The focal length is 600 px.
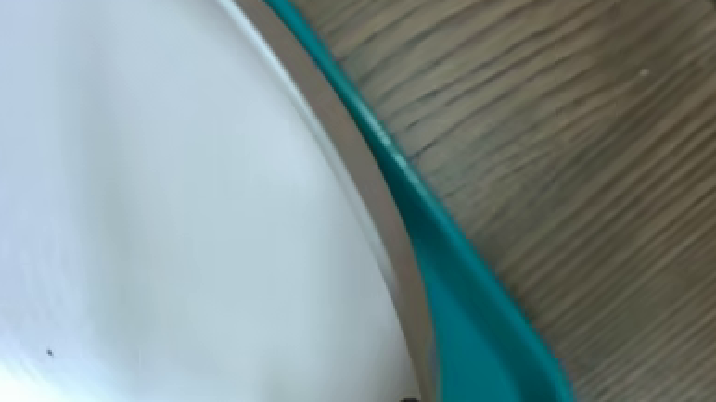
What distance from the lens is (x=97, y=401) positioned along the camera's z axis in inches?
5.25

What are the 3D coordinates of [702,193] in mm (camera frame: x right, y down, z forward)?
(106, -2, 173)

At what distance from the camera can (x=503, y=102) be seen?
0.185m

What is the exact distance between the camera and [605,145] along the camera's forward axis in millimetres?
179

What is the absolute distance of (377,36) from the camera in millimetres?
193

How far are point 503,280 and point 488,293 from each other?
0.062 feet

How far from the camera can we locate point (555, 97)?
182 millimetres

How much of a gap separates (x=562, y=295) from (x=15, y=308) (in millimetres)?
141

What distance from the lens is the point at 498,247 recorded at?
0.183 meters

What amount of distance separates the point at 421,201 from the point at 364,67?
0.050 meters

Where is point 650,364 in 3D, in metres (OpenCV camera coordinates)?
(0.090, 0.050, 0.173)

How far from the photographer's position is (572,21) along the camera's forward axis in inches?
7.19

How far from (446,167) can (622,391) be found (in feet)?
0.289

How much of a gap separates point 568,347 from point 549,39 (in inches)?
3.78

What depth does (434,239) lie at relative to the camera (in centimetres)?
17.4

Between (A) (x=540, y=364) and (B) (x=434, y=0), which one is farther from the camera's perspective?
(B) (x=434, y=0)

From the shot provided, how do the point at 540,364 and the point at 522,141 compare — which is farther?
the point at 522,141

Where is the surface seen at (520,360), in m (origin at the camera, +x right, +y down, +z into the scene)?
(0.048, 0.047, 0.172)

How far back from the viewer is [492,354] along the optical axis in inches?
7.03

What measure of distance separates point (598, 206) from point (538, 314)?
0.125 feet
